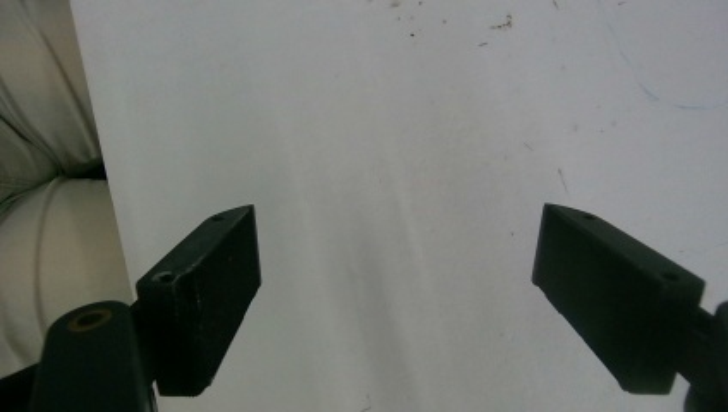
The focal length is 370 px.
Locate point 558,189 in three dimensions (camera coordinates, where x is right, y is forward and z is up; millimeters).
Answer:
(107, 204, 9)

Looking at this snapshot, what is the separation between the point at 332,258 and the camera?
0.198m

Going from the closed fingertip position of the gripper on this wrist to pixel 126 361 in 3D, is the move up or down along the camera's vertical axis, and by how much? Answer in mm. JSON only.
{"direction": "down", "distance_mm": 16}

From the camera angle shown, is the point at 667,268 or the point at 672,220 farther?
the point at 672,220

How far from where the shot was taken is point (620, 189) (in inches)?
8.03

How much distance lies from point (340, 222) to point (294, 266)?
34 mm

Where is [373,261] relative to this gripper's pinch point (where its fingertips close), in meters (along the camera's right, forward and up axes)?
(-0.004, 0.086, -0.023)

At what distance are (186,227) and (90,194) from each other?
21.5cm

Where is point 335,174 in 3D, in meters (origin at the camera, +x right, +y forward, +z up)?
(-0.015, 0.204, 0.017)

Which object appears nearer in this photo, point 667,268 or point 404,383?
point 667,268

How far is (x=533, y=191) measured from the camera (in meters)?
0.203

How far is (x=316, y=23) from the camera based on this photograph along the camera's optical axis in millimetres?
217

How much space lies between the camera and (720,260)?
0.654ft

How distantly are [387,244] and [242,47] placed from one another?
14.0 centimetres

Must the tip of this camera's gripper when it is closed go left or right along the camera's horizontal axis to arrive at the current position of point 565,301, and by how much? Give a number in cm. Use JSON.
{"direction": "right", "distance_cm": 4.0}

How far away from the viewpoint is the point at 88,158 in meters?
0.397

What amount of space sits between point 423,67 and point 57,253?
31.9cm

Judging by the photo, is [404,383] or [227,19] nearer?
[404,383]

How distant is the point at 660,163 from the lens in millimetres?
206

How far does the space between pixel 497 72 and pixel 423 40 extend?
1.82 inches

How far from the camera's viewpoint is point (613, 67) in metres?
0.214

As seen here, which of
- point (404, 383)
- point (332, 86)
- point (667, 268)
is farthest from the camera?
point (332, 86)

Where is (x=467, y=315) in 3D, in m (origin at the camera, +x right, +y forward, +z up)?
(0.054, 0.194, -0.057)

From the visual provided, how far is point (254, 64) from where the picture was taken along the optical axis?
0.213 metres

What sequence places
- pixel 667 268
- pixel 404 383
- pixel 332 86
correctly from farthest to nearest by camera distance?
pixel 332 86 > pixel 404 383 > pixel 667 268

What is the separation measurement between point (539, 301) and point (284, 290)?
5.30 inches

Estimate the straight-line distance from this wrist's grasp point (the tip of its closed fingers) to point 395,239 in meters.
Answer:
0.088
